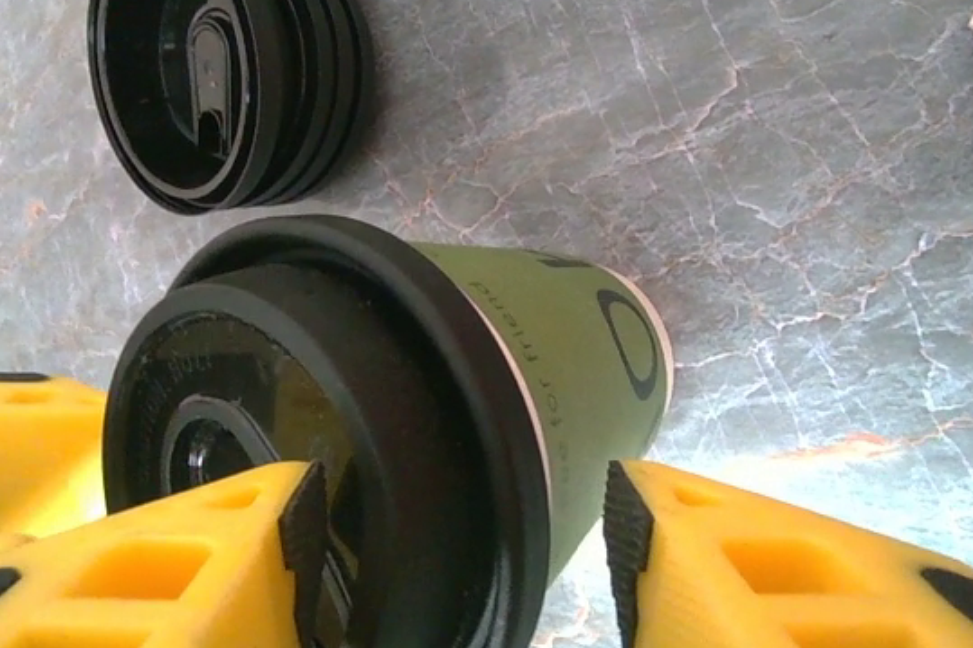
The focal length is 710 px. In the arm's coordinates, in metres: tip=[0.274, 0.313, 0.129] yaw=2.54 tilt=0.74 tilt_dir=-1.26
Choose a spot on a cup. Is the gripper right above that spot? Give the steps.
Cup: at (564, 343)
Where the gripper would land: (465, 492)
Error right in the picture ≈ -0.005 m, after correcting for the viewing angle (in raw pixels, the point is right of the landing spot)
Error up in the picture ≈ 0.013 m
Picture right, in the arm's axes = (cos(yaw), sin(yaw)) = (cos(2.54), sin(2.54)) = (-0.824, 0.566)
Picture up, in the arm's axes = (-sin(yaw), cos(yaw)) = (-0.566, -0.824)
Move = error right × picture right + error up × picture up = -0.005 × (-0.824, 0.566) + 0.013 × (-0.566, -0.824) = (-0.003, -0.014) m
Target = tip + move = (0.274, 0.313) + (-0.003, -0.014) = (0.271, 0.299) m
Distance to move = √((-0.003)² + (-0.014)²) = 0.014 m
Lined up (within 0.02 m)? 0.014 < 0.02, so yes
